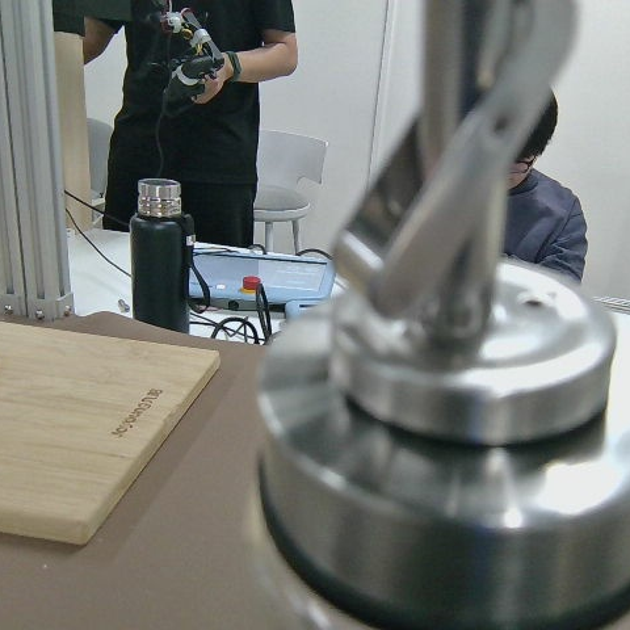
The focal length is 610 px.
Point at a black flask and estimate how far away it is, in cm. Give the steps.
Pixel: (162, 229)
Opposite edges: (131, 255), (189, 255)
Apparent span = 189 - 131 = 58 px
Physical span: about 6.9 cm
Depth = focal length * physical span / apparent span = 610 * 6.9 / 58 = 72.6 cm
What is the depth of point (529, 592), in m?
0.139
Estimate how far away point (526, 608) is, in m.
0.140
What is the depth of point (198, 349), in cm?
55.6
